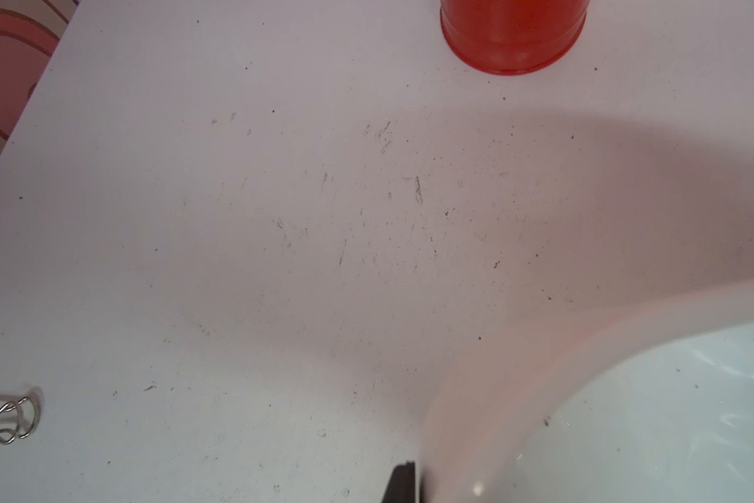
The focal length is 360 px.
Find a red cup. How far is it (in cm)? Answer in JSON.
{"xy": [512, 13], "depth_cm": 19.2}
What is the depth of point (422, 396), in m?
0.185
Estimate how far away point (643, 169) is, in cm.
20.0
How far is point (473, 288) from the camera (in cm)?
19.5
